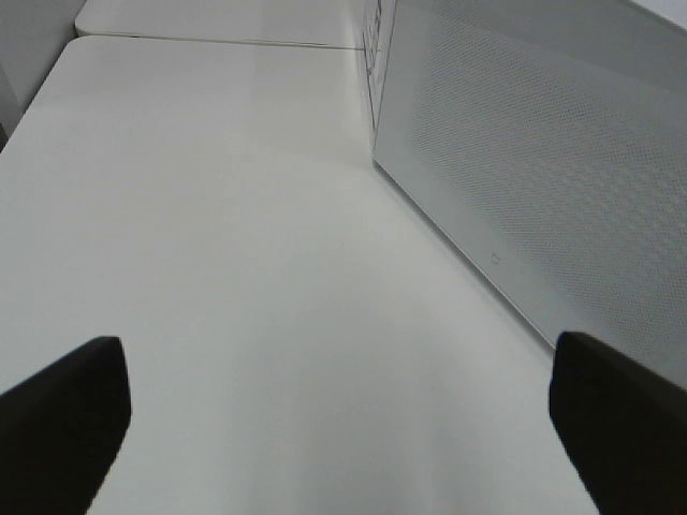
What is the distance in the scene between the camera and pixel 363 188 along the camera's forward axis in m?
0.48

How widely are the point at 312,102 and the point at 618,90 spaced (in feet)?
1.18

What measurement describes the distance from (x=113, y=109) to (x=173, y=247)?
21.0 cm

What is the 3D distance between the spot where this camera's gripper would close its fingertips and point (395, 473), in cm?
21.6

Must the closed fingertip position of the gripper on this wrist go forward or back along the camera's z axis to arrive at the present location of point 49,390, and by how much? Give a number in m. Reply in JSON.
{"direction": "back", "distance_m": 0.029}

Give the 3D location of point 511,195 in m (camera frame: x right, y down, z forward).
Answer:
(0.113, -0.026, 0.354)

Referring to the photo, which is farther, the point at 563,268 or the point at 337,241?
the point at 337,241

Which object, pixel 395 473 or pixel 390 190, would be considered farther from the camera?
pixel 390 190

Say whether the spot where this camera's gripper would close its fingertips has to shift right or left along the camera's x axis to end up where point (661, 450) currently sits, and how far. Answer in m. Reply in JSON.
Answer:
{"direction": "right", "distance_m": 0.051}

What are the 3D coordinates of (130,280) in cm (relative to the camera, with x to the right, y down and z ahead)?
(-15.5, 3.4, 39.0)

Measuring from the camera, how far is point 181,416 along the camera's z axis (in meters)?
0.32

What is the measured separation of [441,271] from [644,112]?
0.635 feet

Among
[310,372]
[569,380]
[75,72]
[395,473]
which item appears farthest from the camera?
[75,72]

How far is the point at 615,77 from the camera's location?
0.26 m

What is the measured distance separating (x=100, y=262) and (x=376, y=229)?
0.22 metres

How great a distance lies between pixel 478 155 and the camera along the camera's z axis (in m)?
0.37

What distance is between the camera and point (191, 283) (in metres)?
0.39

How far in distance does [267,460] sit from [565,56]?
0.913 ft

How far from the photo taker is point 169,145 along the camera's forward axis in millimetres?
505

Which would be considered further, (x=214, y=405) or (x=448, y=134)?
(x=448, y=134)

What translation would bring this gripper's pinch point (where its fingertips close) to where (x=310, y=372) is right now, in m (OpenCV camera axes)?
(-0.020, 0.059, 0.226)

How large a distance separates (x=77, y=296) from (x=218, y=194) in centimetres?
13.9

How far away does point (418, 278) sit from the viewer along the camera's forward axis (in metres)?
0.41

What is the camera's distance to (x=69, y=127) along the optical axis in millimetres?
516

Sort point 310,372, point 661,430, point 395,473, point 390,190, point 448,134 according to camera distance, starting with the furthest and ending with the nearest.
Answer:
point 390,190
point 448,134
point 310,372
point 395,473
point 661,430

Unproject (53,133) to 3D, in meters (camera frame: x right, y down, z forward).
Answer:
(-0.273, -0.095, 0.507)

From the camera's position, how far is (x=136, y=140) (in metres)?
0.51
